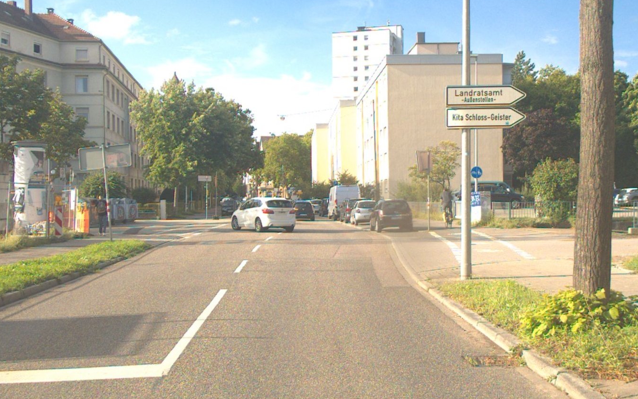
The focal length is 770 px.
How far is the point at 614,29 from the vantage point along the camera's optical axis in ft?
24.9

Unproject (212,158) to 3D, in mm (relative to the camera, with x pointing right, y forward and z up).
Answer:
(-9060, 64896, 3274)

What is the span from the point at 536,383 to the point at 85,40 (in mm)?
74406

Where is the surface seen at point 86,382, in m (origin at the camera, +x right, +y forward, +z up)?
(-2.03, 6.67, -1.52)

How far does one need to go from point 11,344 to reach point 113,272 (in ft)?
29.5

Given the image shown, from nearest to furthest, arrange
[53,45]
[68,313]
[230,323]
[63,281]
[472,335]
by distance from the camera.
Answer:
[472,335] → [230,323] → [68,313] → [63,281] → [53,45]

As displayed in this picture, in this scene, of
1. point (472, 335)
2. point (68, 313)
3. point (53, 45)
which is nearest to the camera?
point (472, 335)

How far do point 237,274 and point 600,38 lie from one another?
9.75 m

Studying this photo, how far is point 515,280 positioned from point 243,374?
21.5 ft

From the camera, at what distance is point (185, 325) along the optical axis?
9.58 m

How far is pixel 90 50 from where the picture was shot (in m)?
74.5

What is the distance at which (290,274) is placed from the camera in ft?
51.5

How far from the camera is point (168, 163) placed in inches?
2437

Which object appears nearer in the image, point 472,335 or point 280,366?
point 280,366

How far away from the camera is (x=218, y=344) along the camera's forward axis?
27.1 ft

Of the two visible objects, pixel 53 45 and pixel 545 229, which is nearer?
pixel 545 229

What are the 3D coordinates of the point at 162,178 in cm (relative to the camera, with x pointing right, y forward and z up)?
(-1279, 6284, 163)

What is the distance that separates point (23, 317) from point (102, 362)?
412 centimetres

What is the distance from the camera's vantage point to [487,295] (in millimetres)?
11208

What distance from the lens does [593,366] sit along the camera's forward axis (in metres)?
6.52

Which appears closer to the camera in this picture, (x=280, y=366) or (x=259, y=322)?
(x=280, y=366)

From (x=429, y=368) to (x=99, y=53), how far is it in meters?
72.8

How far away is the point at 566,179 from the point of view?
34.5 metres
